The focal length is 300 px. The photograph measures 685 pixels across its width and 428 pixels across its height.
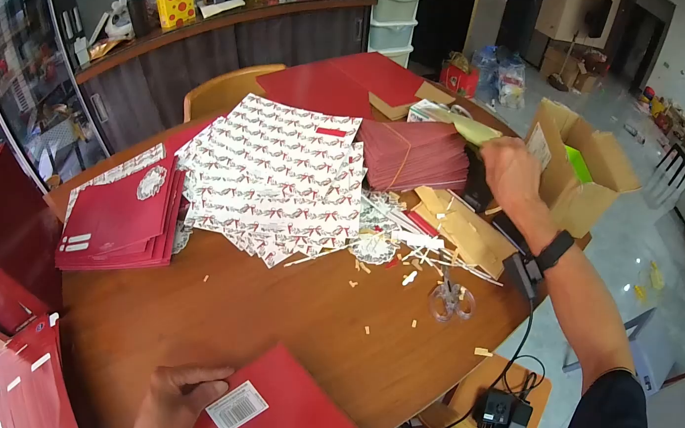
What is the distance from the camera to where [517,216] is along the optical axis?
0.37m

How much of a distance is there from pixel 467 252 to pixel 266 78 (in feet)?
6.22

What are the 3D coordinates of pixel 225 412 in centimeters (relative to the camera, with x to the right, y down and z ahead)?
(-13.6, 22.7, 27.4)

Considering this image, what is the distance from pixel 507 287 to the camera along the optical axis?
1.331 ft

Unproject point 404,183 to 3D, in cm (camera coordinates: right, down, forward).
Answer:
(10.4, -5.1, 49.7)

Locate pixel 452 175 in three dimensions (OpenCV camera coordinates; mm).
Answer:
(191, -68, 503)

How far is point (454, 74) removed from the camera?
192.7 cm

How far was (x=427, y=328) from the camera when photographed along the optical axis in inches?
14.53

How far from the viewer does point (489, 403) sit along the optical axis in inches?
20.55

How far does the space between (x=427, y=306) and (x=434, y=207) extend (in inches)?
6.85

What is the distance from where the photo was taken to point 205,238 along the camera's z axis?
17.40 inches

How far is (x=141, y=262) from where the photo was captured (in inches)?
14.32

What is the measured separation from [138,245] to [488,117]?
31.19 inches

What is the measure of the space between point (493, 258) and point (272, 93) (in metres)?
1.72

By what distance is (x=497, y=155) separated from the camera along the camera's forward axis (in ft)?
1.28

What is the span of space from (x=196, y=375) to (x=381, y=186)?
0.38 meters

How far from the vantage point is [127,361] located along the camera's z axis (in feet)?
1.01
